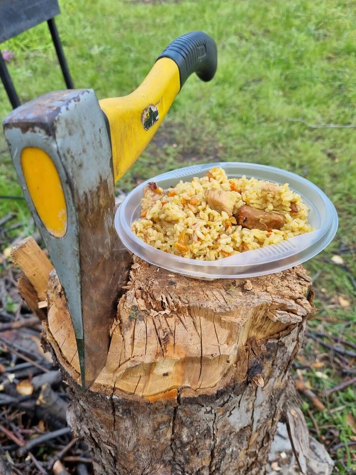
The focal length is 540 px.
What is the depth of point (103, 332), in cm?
47.1
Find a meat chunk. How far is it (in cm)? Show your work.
Position in the image: (259, 219)
Opposite edges: (237, 215), (284, 223)
Apparent size = sqrt((284 - 237)^2 + (223 - 215)^2) = 48 px
Real size: about 4.6 cm
Distance from the camera = focal length * real size / apparent size = 540 * 4.6 / 48 = 51.8 cm
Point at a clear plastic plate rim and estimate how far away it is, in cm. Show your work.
Position in the image: (232, 261)
Opposite edges: (116, 230), (337, 225)
Apparent size = sqrt((337 - 116)^2 + (230 - 225)^2) = 221 px
Real size: about 20.4 cm
Distance from the camera = focal length * real size / apparent size = 540 * 20.4 / 221 = 49.8 cm
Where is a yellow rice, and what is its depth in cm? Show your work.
Position in the image: (215, 224)
Opposite edges: (131, 227), (306, 208)
Apparent size = sqrt((306 - 131)^2 + (227 - 208)^2) = 176 px
Real size: about 17.1 cm
Distance from the camera = focal length * real size / apparent size = 540 * 17.1 / 176 = 52.5 cm
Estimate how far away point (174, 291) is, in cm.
49.2
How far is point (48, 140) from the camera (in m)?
0.363
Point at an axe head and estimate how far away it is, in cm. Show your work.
Position in the image: (72, 208)
Opposite edges: (51, 94), (89, 386)
Apparent size = sqrt((89 - 51)^2 + (386 - 94)^2) = 294 px
Real size: about 21.7 cm
Distance from the camera = focal length * real size / apparent size = 540 * 21.7 / 294 = 39.9 cm
